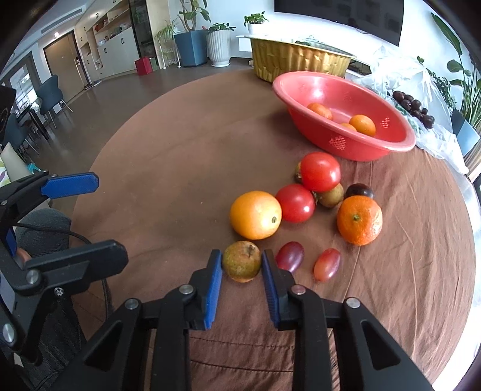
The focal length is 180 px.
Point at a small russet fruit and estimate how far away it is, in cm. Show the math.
Location: (242, 261)
Edge pixels: (240, 282), (242, 240)
Apparent size = √((242 - 240)² + (282 - 240)²) = 42 px
Real size ≈ 2.8 cm
Depth = focal length · real size / apparent size = 180 · 2.8 / 42 = 12.0 cm
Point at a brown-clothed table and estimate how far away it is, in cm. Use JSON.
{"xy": [168, 168], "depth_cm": 18.9}
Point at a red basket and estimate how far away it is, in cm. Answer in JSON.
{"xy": [387, 144], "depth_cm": 11.9}
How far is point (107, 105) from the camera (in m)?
1.57
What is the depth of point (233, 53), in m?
1.72
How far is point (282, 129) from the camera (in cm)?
21.9
